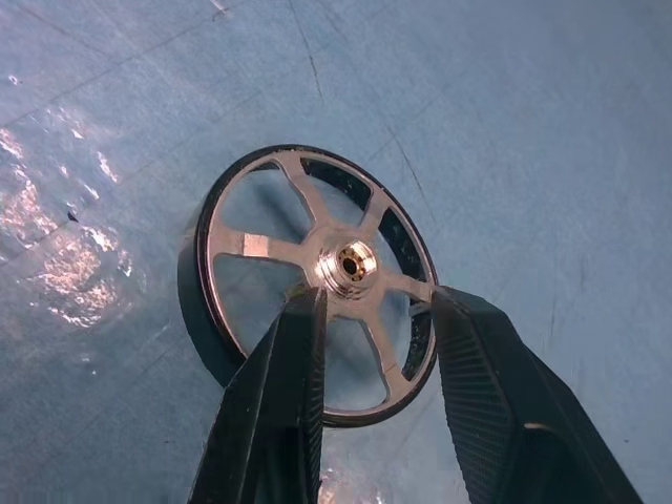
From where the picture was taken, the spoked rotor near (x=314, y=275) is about 112 mm away.
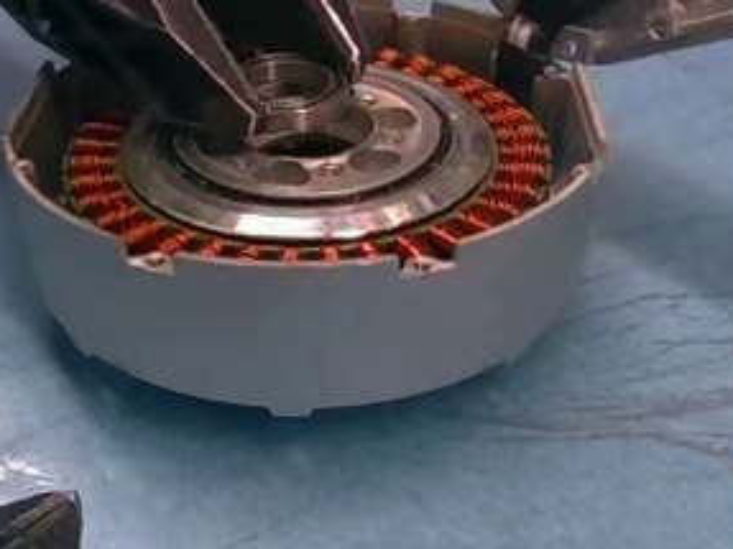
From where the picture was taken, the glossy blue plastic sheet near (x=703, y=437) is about 153 mm away.
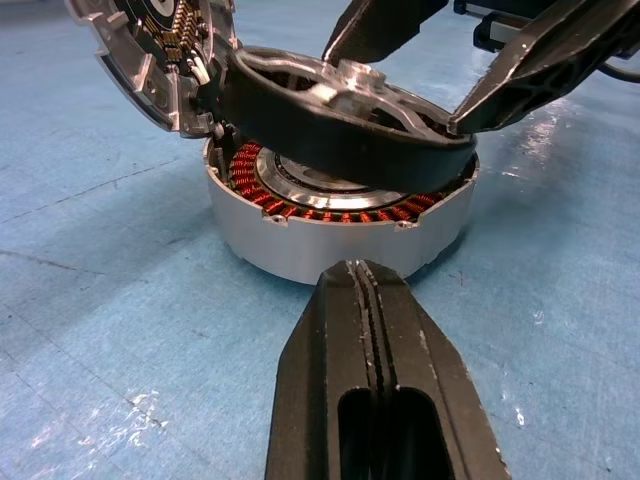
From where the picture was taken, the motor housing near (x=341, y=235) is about 107 mm away.
